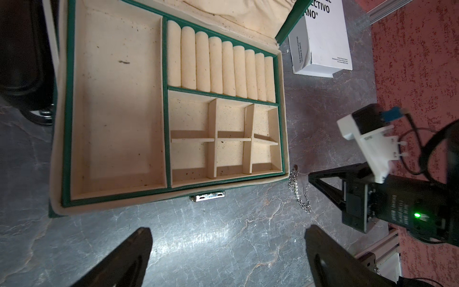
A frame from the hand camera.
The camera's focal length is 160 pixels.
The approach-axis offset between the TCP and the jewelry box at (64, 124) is 0.040 m.
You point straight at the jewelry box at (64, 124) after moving 0.110 m to the left and 0.049 m up.
